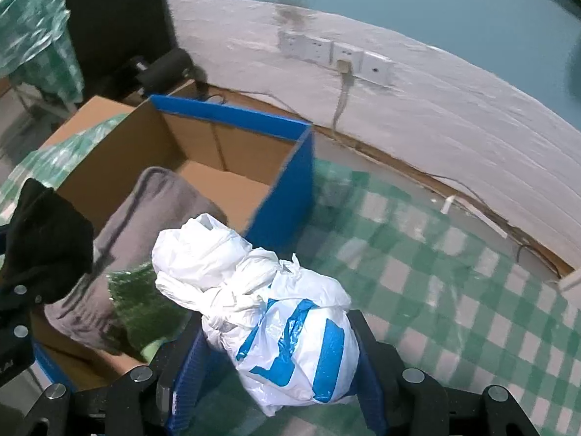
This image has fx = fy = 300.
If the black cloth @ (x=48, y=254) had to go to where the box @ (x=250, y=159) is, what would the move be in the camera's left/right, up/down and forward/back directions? Right: 9.1cm; up: 10.2cm; forward: 21.4cm.
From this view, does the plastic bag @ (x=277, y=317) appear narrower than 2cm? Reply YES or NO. NO.
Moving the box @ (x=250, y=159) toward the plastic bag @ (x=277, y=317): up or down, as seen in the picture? Down.
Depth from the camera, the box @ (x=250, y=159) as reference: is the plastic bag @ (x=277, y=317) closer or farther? Closer.
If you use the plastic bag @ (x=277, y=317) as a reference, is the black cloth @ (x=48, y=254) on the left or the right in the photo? Left.
